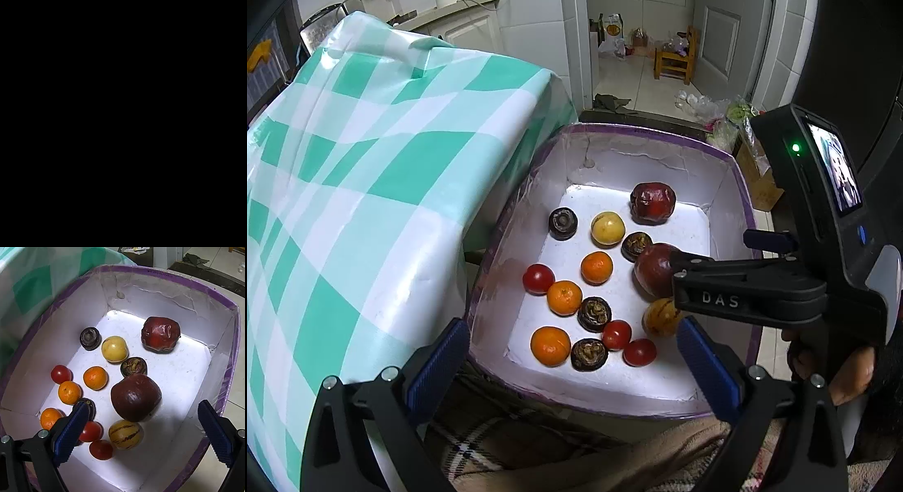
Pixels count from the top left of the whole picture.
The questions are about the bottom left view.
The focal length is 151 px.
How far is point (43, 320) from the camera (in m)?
0.187
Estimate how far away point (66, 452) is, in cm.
6.5
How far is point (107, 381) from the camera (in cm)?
24.8
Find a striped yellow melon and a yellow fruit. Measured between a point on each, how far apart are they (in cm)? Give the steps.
Striped yellow melon: at (126, 434), depth ≈ 17.7 cm
Yellow fruit: at (114, 349), depth ≈ 23.4 cm
Difference across the image ≈ 11.5 cm
Depth difference = 23.4 − 17.7 = 5.7 cm
Straight-line distance = √(difference across the image² + depth difference²) = √(11.5² + 5.7²) = 12.8 cm
